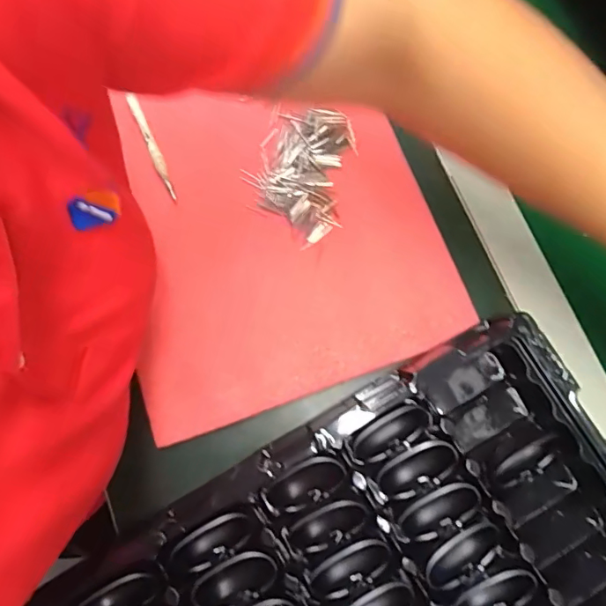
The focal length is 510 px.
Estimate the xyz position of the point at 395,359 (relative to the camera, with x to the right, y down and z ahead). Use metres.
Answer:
(0.072, 0.044, 0.393)

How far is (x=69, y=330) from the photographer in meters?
0.266

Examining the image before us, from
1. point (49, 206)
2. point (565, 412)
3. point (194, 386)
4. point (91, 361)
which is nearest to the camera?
point (49, 206)

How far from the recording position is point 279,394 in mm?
390

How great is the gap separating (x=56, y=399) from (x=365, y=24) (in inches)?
9.66

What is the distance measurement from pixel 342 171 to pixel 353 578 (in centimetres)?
31.1

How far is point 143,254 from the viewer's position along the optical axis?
1.000ft

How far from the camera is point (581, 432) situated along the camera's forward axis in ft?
1.123

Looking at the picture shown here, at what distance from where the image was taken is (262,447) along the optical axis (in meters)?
0.384

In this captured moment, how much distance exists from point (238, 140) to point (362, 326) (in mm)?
190

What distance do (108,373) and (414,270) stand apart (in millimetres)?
243

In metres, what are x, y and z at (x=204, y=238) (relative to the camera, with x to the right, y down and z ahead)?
(-0.082, -0.054, 0.424)

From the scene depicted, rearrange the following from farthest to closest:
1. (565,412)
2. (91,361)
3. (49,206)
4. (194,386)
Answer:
(194,386), (565,412), (91,361), (49,206)

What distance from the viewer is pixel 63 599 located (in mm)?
332

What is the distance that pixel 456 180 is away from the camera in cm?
42.9

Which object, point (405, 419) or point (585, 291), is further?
point (585, 291)

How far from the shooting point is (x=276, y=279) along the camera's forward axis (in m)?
0.415

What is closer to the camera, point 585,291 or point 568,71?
point 568,71

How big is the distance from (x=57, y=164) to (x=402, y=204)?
0.916 ft

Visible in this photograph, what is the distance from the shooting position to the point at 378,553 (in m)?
0.350

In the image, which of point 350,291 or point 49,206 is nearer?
point 49,206

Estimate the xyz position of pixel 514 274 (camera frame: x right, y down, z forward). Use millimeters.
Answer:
(172, -23, 412)

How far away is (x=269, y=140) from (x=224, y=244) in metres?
0.099
